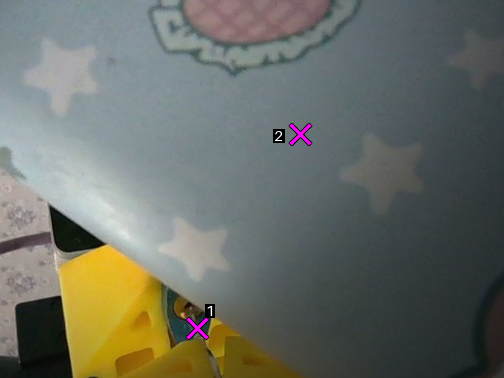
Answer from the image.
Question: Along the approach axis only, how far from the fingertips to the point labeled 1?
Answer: 0.013 m

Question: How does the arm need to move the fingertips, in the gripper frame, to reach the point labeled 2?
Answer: right: 0.007 m, up: 0.060 m and back: 0.030 m

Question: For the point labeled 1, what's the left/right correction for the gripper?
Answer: left: 0.005 m

